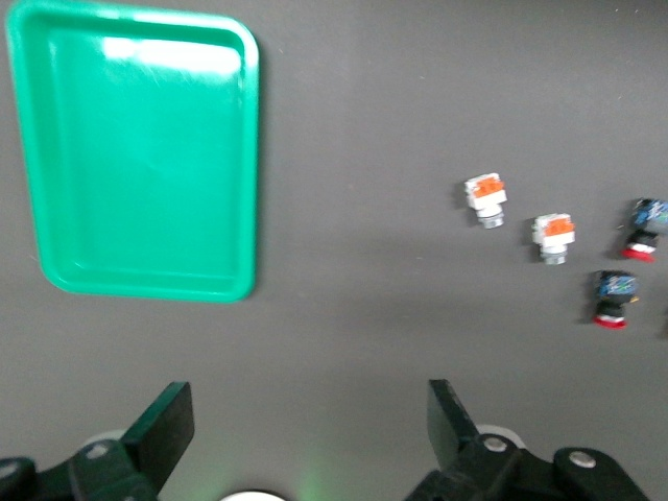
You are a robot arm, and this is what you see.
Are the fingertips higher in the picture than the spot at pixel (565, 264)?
no

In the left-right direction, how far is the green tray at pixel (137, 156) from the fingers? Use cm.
23.6 left

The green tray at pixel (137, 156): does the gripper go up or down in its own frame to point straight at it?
up

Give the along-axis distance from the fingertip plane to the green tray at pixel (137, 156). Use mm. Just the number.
344

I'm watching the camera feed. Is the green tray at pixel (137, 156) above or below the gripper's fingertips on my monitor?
above

